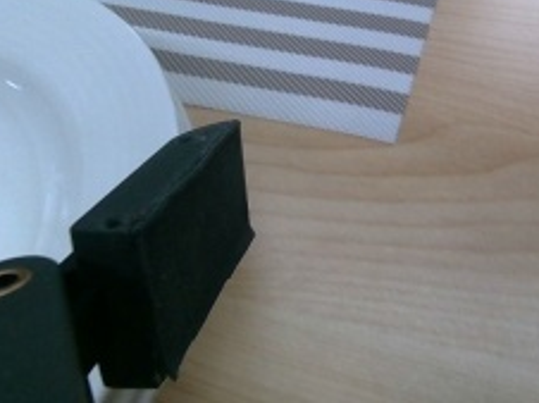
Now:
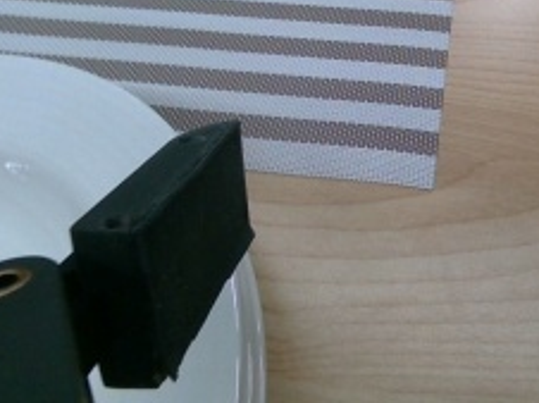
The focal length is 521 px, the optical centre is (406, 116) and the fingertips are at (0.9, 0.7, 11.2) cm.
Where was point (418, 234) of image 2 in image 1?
[374, 182]
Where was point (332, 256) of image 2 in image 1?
[289, 193]
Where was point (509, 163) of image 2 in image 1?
[471, 128]
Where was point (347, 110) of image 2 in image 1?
[324, 67]
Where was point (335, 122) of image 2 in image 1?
[311, 76]
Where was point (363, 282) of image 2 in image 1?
[314, 218]
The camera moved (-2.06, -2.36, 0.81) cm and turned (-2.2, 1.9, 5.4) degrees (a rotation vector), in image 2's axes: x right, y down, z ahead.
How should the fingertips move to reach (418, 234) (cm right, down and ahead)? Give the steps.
Same point in image 1: (374, 182)
Lens distortion: small
With the camera's turn undone = (374, 182) rotated by (2.2, -1.9, -5.4) degrees = (362, 165)
Disparity in y = 165 - 234 = -69 px
Pixels from centre = 165 - 116 = 49 px
Depth = (focal length * move down - pixels from centre * move ahead) / disparity = (521 * (-2.36) - 49 * 0.81) / (-69) = (-1229.56 - 39.69) / (-69) = -1269.25 / (-69) = 18.4 cm
Right of the camera = (x - centre x) * depth / focal length = (418 - 406) * 18.4 / 521 = 0.4 cm
Down from the camera = (y - centre y) * depth / focal length = (234 - 116) * 18.4 / 521 = 4.2 cm
Offset = (right, down, depth) - fingertips = (0.4, 4.2, 18.4) - (0.9, 0.7, 11.2) = (-0.5, 3.5, 7.2) cm
If I closed now, would that point be between the fingertips? no
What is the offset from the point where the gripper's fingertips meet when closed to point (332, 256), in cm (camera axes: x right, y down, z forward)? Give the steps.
Same point in image 1: (289, 193)
Lens distortion: small
With the camera's turn undone = (289, 193) rotated by (2.2, -1.9, -5.4) degrees = (278, 185)
Disparity in y = 185 - 256 = -71 px
Pixels from centre = 185 - 116 = 69 px
Depth = (focal length * move down - pixels from centre * move ahead) / disparity = (521 * (-2.36) - 69 * 0.81) / (-71) = (-1229.56 - 55.89) / (-71) = -1285.45 / (-71) = 18.1 cm
Right of the camera = (x - centre x) * depth / focal length = (332 - 406) * 18.1 / 521 = -2.6 cm
Down from the camera = (y - centre y) * depth / focal length = (256 - 116) * 18.1 / 521 = 4.9 cm
Offset = (right, down, depth) - fingertips = (-2.6, 4.9, 18.1) - (0.9, 0.7, 11.2) = (-3.5, 4.2, 6.9) cm
If I closed now, would that point be between the fingertips? no
